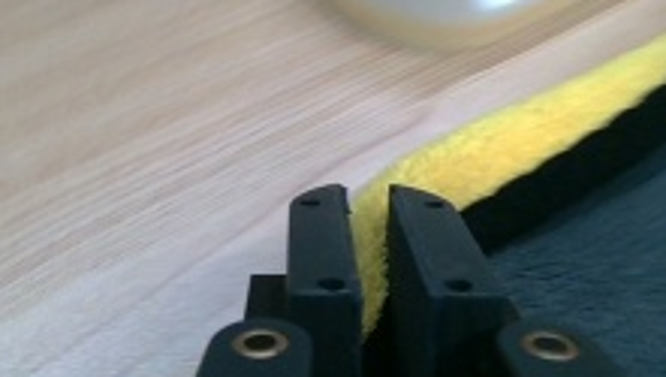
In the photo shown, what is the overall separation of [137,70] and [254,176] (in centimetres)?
4.4

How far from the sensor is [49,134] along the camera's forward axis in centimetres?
15.2

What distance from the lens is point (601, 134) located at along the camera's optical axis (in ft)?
0.546

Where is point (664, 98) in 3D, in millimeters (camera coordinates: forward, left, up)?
(175, -86, 23)

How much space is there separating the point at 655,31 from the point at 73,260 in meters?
0.170

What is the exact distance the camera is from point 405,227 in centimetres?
9.4

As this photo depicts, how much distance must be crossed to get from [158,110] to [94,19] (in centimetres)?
3.7

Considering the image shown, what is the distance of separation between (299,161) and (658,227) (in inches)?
3.23

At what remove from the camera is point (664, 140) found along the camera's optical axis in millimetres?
173

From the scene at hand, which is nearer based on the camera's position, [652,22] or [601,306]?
[601,306]

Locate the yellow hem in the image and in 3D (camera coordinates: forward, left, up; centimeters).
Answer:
(504, 146), at (15.4, -4.0, 1.0)

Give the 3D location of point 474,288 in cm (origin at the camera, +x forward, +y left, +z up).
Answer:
(7.9, -1.7, -1.2)

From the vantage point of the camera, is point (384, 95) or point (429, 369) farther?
point (384, 95)

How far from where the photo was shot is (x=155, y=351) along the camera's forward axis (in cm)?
12.5

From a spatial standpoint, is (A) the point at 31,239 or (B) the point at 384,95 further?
(B) the point at 384,95

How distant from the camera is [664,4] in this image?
20.2 cm

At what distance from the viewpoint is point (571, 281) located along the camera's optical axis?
13.4 centimetres

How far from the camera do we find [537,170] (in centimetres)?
15.4
